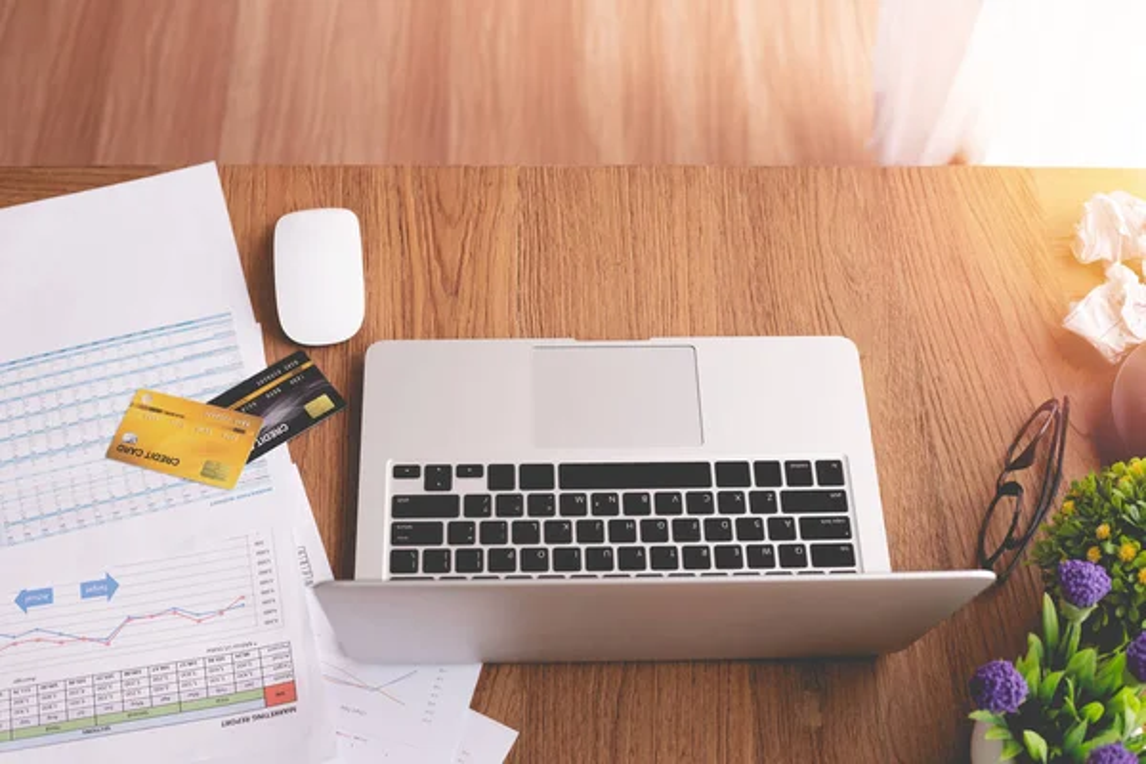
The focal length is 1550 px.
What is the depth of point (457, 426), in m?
0.938
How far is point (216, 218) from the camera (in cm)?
101.1
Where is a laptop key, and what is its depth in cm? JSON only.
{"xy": [635, 476], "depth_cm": 92.3}
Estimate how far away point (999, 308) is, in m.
1.007
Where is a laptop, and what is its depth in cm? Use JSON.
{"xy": [625, 503], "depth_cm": 91.4}
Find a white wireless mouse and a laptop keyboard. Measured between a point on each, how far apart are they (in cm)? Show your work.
White wireless mouse: pixel (319, 275), depth ≈ 98.0 cm
Laptop keyboard: pixel (621, 520), depth ≈ 90.9 cm
Difference across the image ≈ 24.0 cm
Depth difference = 98.0 - 90.9 = 7.1 cm
Straight-line distance = √(difference across the image² + depth difference²) = √(24.0² + 7.1²) = 25.0 cm
